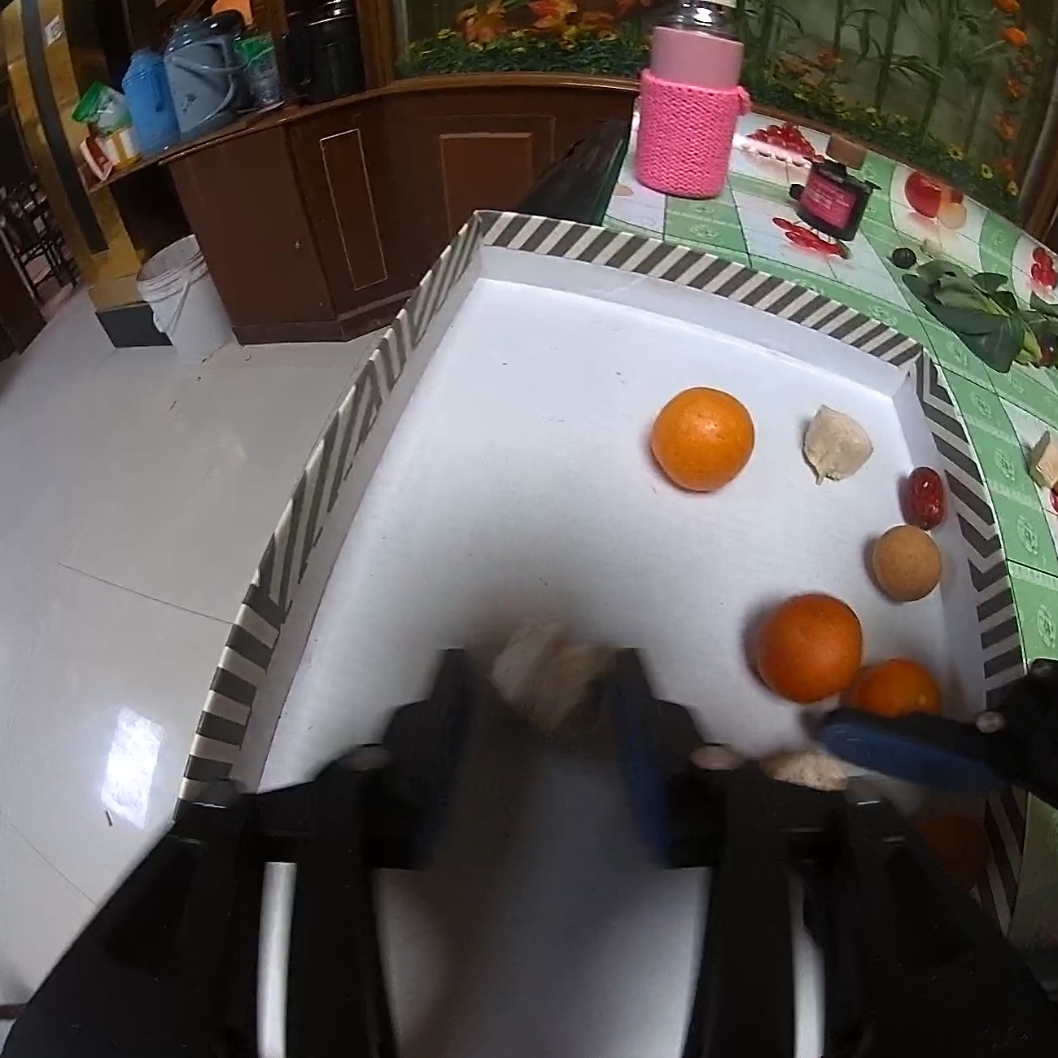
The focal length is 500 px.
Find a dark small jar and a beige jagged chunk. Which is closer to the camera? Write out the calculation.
Dark small jar: at (833, 200), depth ≈ 28.7 cm
Beige jagged chunk: at (553, 676), depth ≈ 10.6 cm
Compare the depths: 10.6 < 28.7
Closer to the camera: beige jagged chunk
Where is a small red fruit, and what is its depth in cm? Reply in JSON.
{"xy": [924, 497], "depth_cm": 15.8}
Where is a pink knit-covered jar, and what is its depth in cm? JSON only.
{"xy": [691, 123], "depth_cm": 26.1}
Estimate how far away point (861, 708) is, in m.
0.11
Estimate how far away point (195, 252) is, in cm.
113.9
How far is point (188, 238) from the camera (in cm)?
117.2
